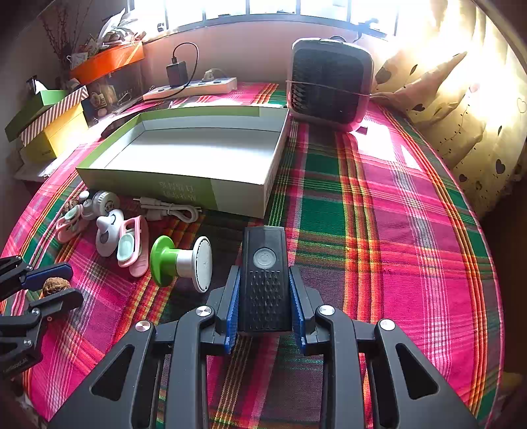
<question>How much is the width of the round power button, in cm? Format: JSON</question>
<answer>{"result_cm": 1.3}</answer>
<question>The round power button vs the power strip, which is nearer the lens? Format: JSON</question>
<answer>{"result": "round power button"}</answer>
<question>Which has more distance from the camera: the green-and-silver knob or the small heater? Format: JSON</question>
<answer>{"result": "small heater"}</answer>
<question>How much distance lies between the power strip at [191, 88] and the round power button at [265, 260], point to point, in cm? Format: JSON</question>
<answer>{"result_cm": 46.5}</answer>
